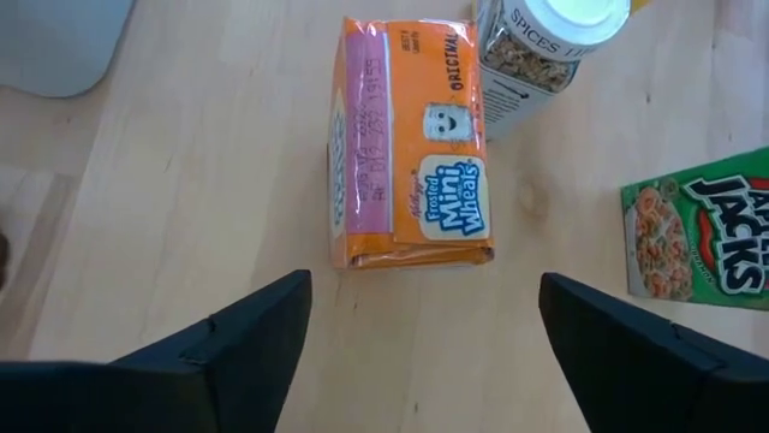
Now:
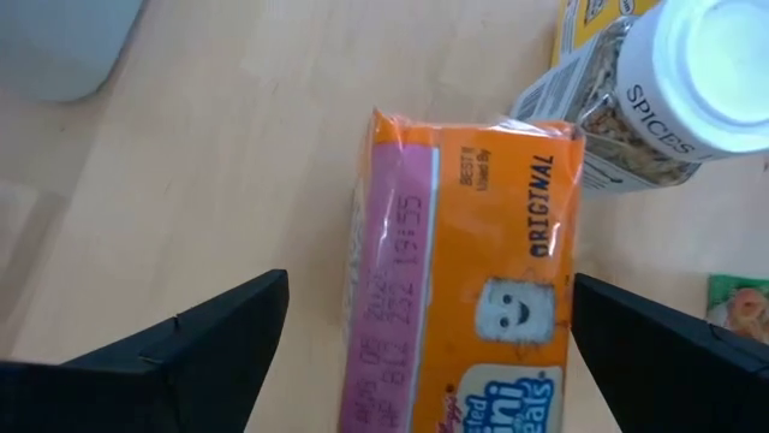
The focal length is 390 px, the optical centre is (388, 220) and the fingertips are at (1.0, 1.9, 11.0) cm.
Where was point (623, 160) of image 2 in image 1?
[523, 74]
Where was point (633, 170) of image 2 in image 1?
[532, 81]
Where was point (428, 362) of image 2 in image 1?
[397, 155]
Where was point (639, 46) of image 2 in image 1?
out of view
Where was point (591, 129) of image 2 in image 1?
[497, 53]
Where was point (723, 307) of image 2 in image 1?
[633, 208]
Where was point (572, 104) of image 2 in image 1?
[483, 35]
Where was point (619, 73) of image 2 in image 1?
[505, 5]
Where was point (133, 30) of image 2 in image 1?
[125, 31]
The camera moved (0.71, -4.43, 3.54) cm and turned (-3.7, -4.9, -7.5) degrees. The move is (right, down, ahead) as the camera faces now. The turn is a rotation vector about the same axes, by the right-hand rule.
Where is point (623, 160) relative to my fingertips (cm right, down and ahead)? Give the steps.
Same point in image 1: (523, 74)
Lens distortion: small
Corrected for the turn = (523, 74) rotated by (3.7, 4.9, 7.5) degrees = (587, 61)
Parallax in y = 61 − 160 = -99 px
Pixels from centre = 61 − 220 = -159 px
Depth = (focal length × move down − pixels from centre × move ahead) / parallax = (390 × (-4.43) − (-159) × 3.54) / (-99) = (-1727.7 − (-562.86)) / (-99) = -1164.84 / (-99) = 11.8 cm
Right of the camera = (x − centre x) × depth / focal length = (623 − 388) × 11.8 / 390 = 7.1 cm
Down from the camera = (y − centre y) × depth / focal length = (160 − 220) × 11.8 / 390 = -1.8 cm
Offset = (right, down, depth) − fingertips = (7.1, -1.8, 11.8) − (1.0, 1.9, 11.0) = (6.1, -3.7, 0.8) cm
Would closing now pinch that exact spot? no
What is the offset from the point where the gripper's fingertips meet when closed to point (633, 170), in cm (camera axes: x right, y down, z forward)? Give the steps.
Same point in image 1: (532, 81)
Lens distortion: small
Corrected for the turn = (532, 81) rotated by (3.7, 4.9, 7.5) degrees = (595, 70)
Parallax in y = 70 − 170 = -100 px
Pixels from centre = 70 − 220 = -150 px
Depth = (focal length × move down − pixels from centre × move ahead) / parallax = (390 × (-4.43) − (-150) × 3.54) / (-100) = (-1727.7 − (-531)) / (-100) = -1196.7 / (-100) = 12.0 cm
Right of the camera = (x − centre x) × depth / focal length = (633 − 388) × 12.0 / 390 = 7.5 cm
Down from the camera = (y − centre y) × depth / focal length = (170 − 220) × 12.0 / 390 = -1.5 cm
Offset = (right, down, depth) − fingertips = (7.5, -1.5, 12.0) − (1.0, 1.9, 11.0) = (6.5, -3.4, 1.0) cm
Would closing now pinch that exact spot? no
